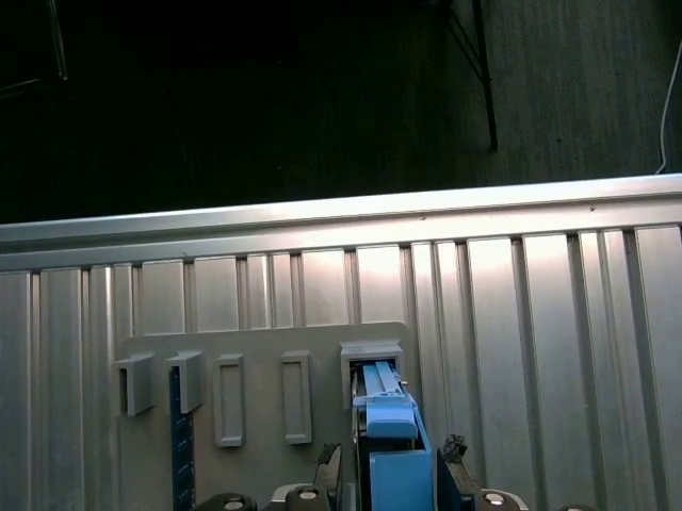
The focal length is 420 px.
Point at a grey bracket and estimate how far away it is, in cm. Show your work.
Location: (228, 366)
Endpoints: (227, 355), (230, 446)
Size in the image = √((230 − 227)² + (446 − 355)²) = 91 px
Real size ≈ 6.0 cm
Depth = focal length × real size ÷ size in the image = 420 × 6.0 ÷ 91 = 27.7 cm
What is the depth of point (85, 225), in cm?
30.1
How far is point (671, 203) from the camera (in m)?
0.298
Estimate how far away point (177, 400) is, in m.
0.270
